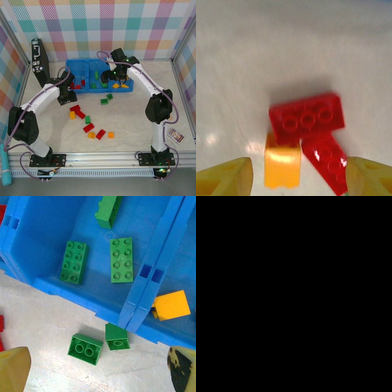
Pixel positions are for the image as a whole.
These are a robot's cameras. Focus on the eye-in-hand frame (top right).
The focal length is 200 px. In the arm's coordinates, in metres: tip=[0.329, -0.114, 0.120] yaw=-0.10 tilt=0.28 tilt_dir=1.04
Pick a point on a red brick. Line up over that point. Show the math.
Red brick: pixel (307, 118)
Spot straight below the gripper: (286, 115)
Offset right in the image: about 0.019 m
Offset up in the image: about -0.003 m
Image right, in the arm's axes = (cos(yaw), sin(yaw)) = (cos(-0.10), sin(-0.10)) = (0.995, -0.100)
Image up, in the arm's axes = (-sin(yaw), cos(yaw)) = (0.100, 0.995)
Move = offset right * image right + offset up * image up = 0.019 * (0.995, -0.100) + (-0.003) * (0.100, 0.995) = (0.019, -0.005) m
Target = tip + move = (0.329, -0.114) + (0.019, -0.005) = (0.348, -0.119) m
Length of the move = sqrt(0.019^2 + (-0.005)^2) = 0.01965 m
Lined up before the move (within 0.02 m)? 0.01965 < 0.02, so yes
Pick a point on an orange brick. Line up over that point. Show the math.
Orange brick: pixel (282, 166)
Spot straight below the gripper: (286, 115)
Offset right in the image: about -0.005 m
Offset up in the image: about -0.044 m
Image right, in the arm's axes = (cos(yaw), sin(yaw)) = (cos(-0.10), sin(-0.10)) = (0.995, -0.100)
Image up, in the arm's axes = (-sin(yaw), cos(yaw)) = (0.100, 0.995)
Move = offset right * image right + offset up * image up = -0.005 * (0.995, -0.100) + (-0.044) * (0.100, 0.995) = (-0.009, -0.043) m
Target = tip + move = (0.329, -0.114) + (-0.009, -0.043) = (0.320, -0.157) m
Length of the move = sqrt((-0.009)^2 + (-0.043)^2) = 0.044 m
Lined up before the move (within 0.02 m)? 0.044 >= 0.02, so no
